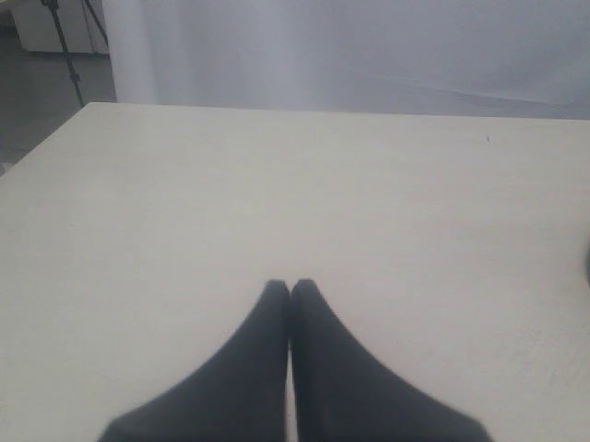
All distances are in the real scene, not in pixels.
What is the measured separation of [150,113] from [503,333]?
53.7cm

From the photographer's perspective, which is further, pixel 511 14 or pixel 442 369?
pixel 511 14

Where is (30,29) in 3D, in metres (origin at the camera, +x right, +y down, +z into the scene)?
(-1.822, -1.193, 3.183)

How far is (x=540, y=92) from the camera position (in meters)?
0.923

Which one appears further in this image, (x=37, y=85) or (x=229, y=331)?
(x=37, y=85)

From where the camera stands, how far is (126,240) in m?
0.419

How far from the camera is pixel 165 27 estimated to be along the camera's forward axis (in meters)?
0.858

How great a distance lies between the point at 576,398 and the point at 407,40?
0.749 m

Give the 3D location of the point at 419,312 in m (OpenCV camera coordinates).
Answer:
(0.096, 0.085, 0.346)

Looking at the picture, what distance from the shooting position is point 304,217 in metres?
0.447

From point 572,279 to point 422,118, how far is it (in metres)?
0.330

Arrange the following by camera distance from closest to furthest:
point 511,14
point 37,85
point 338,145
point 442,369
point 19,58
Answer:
point 442,369 < point 338,145 < point 511,14 < point 37,85 < point 19,58

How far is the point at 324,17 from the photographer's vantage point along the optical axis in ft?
2.853

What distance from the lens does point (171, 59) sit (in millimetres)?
890

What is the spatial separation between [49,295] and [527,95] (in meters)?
0.923

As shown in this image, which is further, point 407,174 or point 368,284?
point 407,174

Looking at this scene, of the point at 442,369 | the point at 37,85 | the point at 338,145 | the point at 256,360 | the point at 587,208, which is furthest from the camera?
the point at 37,85

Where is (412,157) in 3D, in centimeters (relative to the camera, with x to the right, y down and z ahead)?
(14.4, -5.3, 55.0)

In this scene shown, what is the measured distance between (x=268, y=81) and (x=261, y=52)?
5.9 centimetres

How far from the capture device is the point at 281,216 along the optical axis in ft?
1.470

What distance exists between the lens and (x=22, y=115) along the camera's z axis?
2546 mm

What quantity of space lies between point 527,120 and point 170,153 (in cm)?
48.7

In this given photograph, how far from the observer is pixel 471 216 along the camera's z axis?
44.7cm
